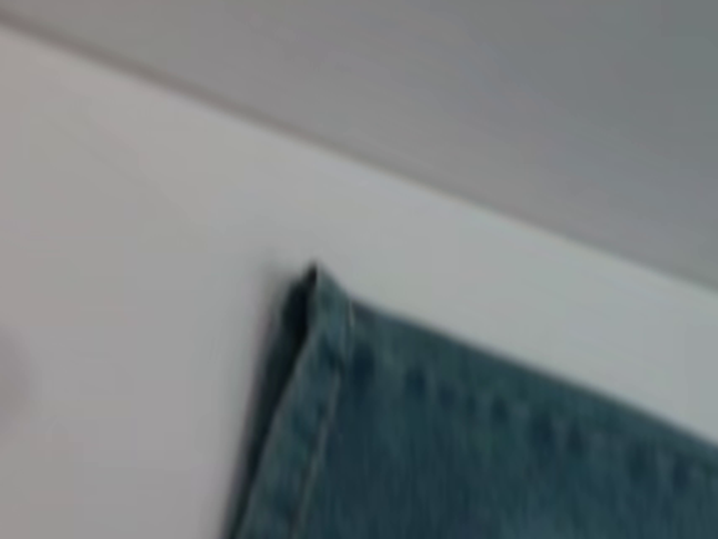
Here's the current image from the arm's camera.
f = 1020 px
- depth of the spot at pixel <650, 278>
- 42.2 centimeters, roughly.
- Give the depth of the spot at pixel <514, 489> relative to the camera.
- 31.5 centimeters from the camera.
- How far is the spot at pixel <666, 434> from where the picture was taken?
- Maybe 36.7 centimeters.
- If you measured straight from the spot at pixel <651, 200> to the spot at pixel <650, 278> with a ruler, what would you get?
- About 3.8 centimeters.
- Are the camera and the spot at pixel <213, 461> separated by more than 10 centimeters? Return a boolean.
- true
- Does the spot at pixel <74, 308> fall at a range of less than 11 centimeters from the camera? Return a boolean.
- false
